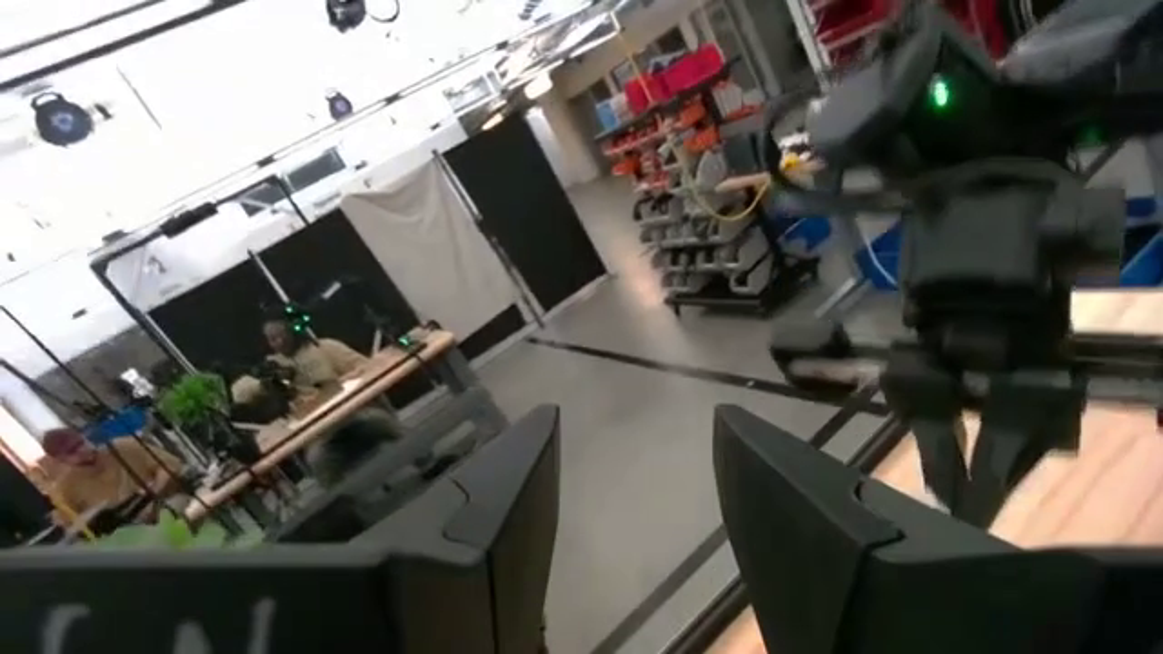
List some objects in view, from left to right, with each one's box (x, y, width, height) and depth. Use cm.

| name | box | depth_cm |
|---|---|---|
| black stage light | [31, 93, 63, 54] | 333.9 |
| green potted plant | [158, 372, 71, 60] | 226.9 |
| wooden table | [184, 331, 272, 190] | 242.8 |
| black stage light | [325, 91, 29, 29] | 424.3 |
| black partition panel | [445, 116, 160, 195] | 486.0 |
| blue plastic bin | [594, 100, 26, 33] | 329.4 |
| metal shelving rack | [596, 58, 220, 256] | 326.9 |
| red storage bin | [625, 74, 47, 40] | 282.9 |
| red storage bin | [661, 44, 62, 49] | 276.5 |
| blue plastic bin | [765, 216, 65, 37] | 328.7 |

